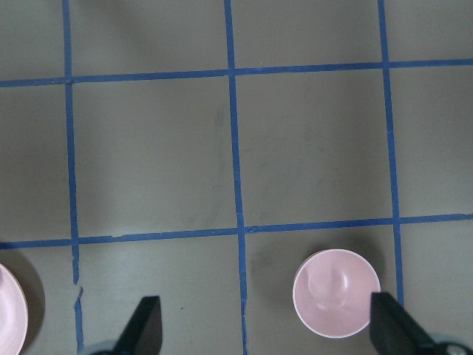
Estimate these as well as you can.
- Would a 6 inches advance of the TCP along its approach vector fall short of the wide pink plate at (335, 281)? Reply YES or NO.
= YES
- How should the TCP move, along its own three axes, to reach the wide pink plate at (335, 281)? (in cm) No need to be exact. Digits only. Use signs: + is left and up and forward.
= [-13, -13, 34]
